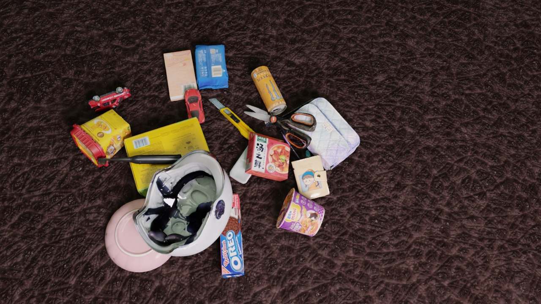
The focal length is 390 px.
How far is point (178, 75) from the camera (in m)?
1.168
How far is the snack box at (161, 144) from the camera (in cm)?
106.4
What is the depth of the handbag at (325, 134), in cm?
111.3
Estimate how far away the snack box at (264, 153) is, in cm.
107.7
